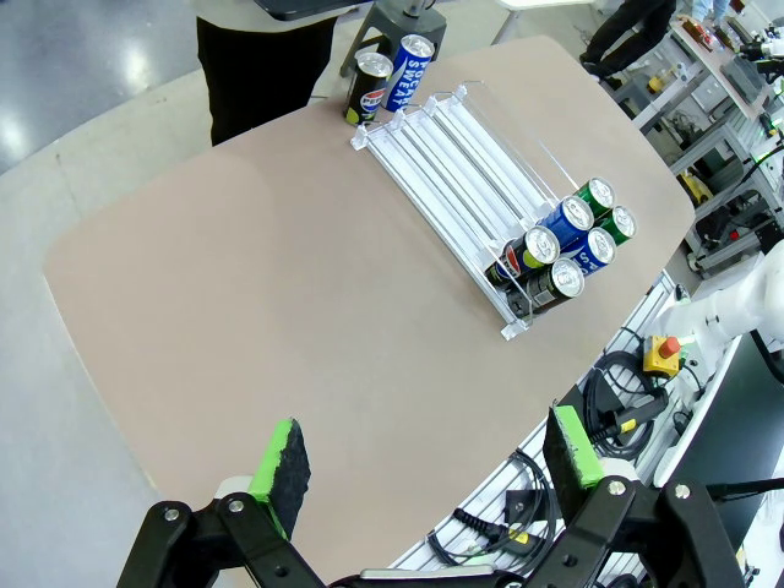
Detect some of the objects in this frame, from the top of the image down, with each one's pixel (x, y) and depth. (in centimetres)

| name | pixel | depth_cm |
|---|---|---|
| blue soda can | [414, 54] | 57.8 |
| black soda can | [370, 81] | 57.7 |
| green soda can | [598, 194] | 57.6 |
| blue soda can | [571, 219] | 54.2 |
| green soda can | [621, 223] | 57.0 |
| black soda can | [538, 248] | 53.1 |
| blue soda can | [594, 250] | 53.8 |
| black soda can | [562, 281] | 52.7 |

